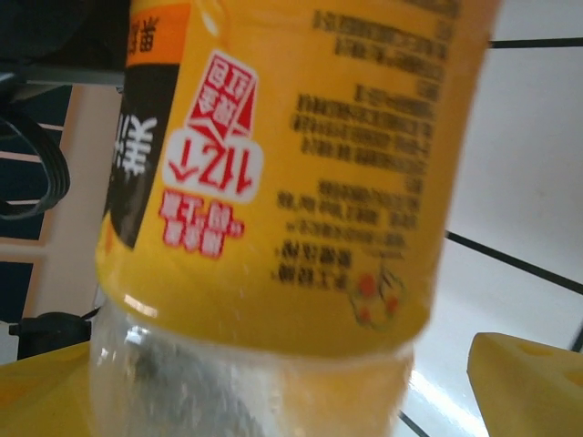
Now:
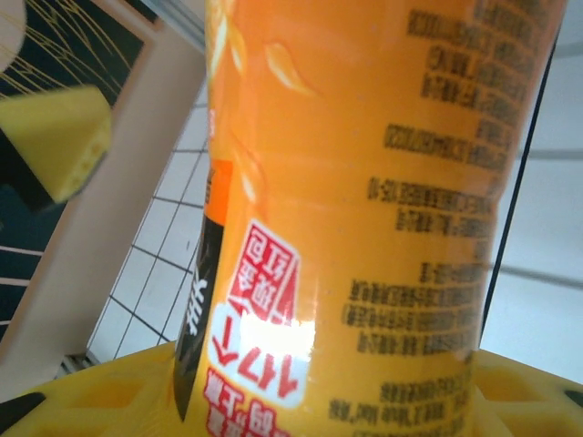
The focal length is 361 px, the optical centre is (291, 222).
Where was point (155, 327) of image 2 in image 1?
hidden
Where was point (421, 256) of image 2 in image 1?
moved
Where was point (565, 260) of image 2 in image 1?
out of view
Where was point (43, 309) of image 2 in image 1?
[77, 189]
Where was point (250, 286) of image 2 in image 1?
moved
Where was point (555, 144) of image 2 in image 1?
out of view
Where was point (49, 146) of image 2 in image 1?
out of view
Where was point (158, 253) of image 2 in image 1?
hidden
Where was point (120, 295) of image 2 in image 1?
hidden
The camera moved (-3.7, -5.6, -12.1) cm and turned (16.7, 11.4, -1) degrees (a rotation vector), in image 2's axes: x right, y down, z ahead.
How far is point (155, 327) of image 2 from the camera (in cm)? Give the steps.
Same point in image 1: hidden, so can't triangulate
Estimated depth ≈ 53.9 cm
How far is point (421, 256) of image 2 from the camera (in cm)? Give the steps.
Same point in image 1: it moved, so can't triangulate
Estimated depth ≈ 4.9 cm
